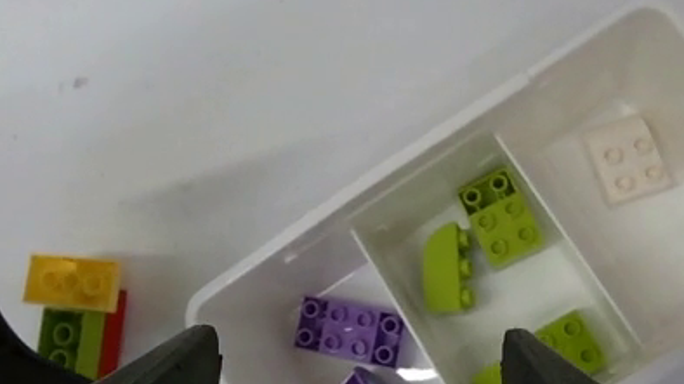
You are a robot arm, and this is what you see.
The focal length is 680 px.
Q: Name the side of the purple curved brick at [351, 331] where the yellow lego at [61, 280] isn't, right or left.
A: Right
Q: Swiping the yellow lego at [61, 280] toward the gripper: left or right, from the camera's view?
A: Right
